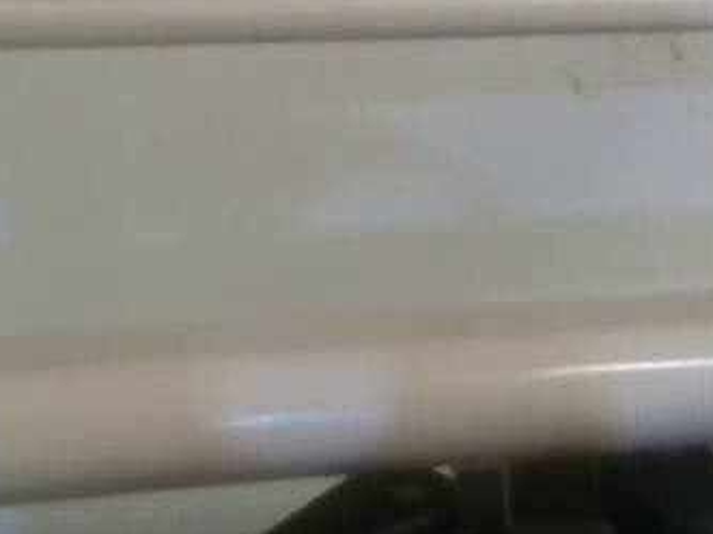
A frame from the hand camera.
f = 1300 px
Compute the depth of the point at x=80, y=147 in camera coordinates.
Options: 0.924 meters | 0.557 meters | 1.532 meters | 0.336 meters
0.336 meters
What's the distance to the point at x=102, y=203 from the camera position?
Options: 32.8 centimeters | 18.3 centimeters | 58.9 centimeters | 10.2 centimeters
32.8 centimeters
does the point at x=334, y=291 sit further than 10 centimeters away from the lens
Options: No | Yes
Yes
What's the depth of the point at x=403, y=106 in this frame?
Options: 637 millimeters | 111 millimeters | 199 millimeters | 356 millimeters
356 millimeters
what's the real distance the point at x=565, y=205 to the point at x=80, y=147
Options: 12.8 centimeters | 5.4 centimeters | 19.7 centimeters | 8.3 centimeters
12.8 centimeters
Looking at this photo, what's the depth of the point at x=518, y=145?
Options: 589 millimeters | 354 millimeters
354 millimeters
